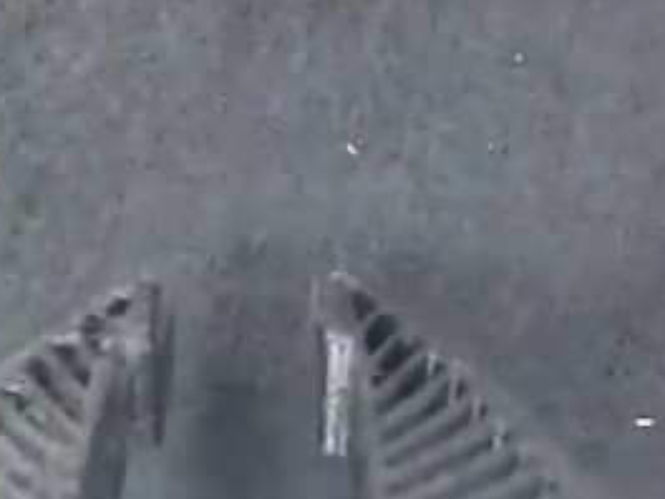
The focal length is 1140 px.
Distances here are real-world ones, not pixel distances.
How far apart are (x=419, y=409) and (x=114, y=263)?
0.046m

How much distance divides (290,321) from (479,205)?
27 millimetres

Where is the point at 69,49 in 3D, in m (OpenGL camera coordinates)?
(-0.032, 0.024, -0.137)

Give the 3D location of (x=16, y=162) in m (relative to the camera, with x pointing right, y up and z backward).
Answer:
(-0.038, 0.010, -0.137)

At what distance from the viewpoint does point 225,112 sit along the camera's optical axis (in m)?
0.139

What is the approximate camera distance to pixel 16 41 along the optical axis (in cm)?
13.6

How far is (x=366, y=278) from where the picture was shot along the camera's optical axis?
0.141m

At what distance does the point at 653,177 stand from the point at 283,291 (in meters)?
0.048

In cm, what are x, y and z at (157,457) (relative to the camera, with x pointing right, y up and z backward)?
(-2.1, -2.5, -13.9)

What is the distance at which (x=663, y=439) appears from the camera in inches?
5.73

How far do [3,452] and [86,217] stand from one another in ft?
0.145

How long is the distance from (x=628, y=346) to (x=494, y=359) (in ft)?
0.054

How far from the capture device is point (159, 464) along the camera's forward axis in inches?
5.49

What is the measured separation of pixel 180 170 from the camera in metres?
0.139

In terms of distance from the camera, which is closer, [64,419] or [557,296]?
[64,419]

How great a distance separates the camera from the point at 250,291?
0.140 m

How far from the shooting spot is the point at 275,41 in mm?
139

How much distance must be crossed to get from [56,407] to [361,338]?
3.2 centimetres

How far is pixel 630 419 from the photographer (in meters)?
0.145

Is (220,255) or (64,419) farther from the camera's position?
(220,255)
